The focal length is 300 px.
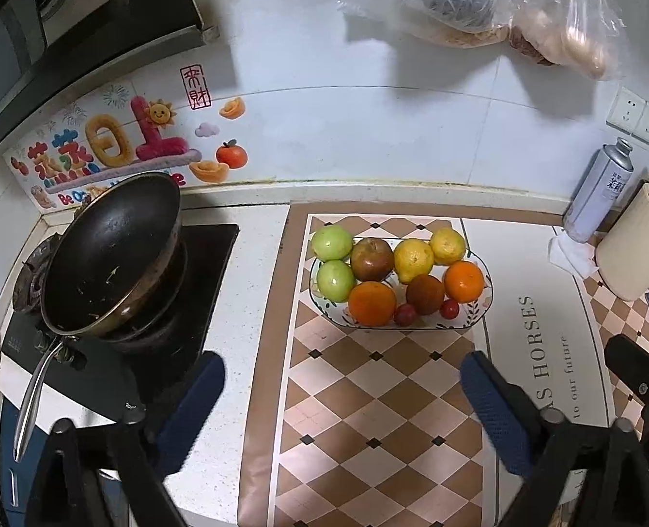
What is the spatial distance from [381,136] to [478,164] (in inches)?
7.49

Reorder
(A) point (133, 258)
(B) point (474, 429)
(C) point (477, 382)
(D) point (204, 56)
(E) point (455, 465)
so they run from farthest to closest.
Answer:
1. (A) point (133, 258)
2. (D) point (204, 56)
3. (B) point (474, 429)
4. (E) point (455, 465)
5. (C) point (477, 382)

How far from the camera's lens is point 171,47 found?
0.26 meters

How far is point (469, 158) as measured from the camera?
1.531 feet

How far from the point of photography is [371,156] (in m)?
0.49

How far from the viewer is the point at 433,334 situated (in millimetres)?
399

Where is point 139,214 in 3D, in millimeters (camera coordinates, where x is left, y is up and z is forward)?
(346, 92, 472)

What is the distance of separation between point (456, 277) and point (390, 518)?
0.34 m

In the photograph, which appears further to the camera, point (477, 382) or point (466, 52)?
point (466, 52)

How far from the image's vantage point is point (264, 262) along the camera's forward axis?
0.51m

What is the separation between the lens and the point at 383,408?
13.60 inches

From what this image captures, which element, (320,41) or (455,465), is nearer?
(455,465)

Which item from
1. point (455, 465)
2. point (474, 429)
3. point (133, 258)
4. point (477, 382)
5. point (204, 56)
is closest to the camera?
point (477, 382)

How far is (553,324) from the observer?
1.235ft

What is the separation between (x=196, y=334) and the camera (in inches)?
16.72

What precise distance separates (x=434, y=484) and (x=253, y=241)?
487 mm

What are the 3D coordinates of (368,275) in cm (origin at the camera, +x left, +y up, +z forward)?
(-6.1, -1.7, 41.1)

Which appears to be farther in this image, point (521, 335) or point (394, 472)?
point (521, 335)

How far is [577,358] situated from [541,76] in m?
0.46

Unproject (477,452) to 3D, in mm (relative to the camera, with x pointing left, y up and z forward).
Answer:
(-195, -245, 290)

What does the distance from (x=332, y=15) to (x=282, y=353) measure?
1.566 feet

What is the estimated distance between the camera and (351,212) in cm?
55.4

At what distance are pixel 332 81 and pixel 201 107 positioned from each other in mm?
227
